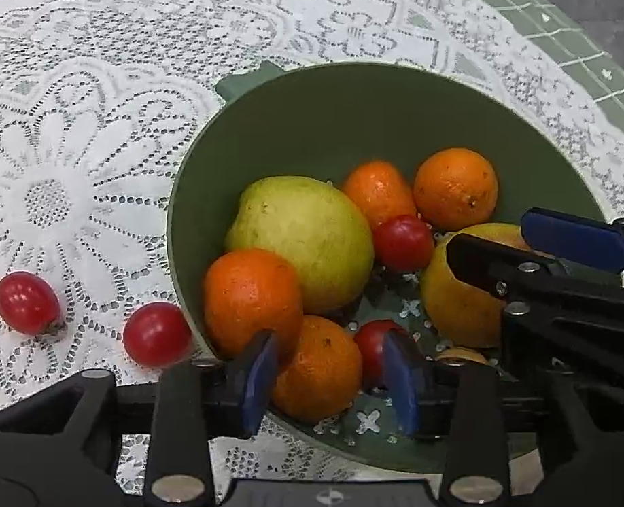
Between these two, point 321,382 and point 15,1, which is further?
point 15,1

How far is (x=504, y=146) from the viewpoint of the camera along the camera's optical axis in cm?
25.3

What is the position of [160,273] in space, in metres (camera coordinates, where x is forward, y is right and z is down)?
(0.259, -0.079, 0.011)

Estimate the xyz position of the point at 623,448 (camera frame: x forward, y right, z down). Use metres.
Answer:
(0.062, 0.046, 0.030)

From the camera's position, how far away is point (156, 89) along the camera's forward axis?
0.325m

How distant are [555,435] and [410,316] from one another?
189 mm

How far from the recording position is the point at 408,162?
27.5 cm

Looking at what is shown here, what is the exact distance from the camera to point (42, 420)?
0.081 meters

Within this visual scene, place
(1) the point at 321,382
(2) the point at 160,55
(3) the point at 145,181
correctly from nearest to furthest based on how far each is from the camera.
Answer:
(1) the point at 321,382
(3) the point at 145,181
(2) the point at 160,55

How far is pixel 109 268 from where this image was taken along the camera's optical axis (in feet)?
0.838

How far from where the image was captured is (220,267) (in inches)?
7.24

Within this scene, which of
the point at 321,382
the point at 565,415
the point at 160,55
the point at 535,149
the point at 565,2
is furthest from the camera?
the point at 565,2

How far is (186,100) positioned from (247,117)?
0.401 feet

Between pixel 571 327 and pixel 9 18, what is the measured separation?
46.0 cm

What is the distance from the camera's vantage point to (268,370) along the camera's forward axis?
0.414 ft

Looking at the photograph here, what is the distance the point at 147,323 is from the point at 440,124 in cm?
18.0

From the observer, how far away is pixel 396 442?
226 mm

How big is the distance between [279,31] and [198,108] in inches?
4.37

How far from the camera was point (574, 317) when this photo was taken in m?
0.117

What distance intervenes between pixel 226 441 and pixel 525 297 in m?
0.148

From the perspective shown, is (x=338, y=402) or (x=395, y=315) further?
(x=395, y=315)

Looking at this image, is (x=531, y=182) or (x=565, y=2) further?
(x=565, y=2)

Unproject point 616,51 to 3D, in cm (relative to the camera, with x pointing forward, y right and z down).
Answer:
(130.3, 96.5, -62.8)
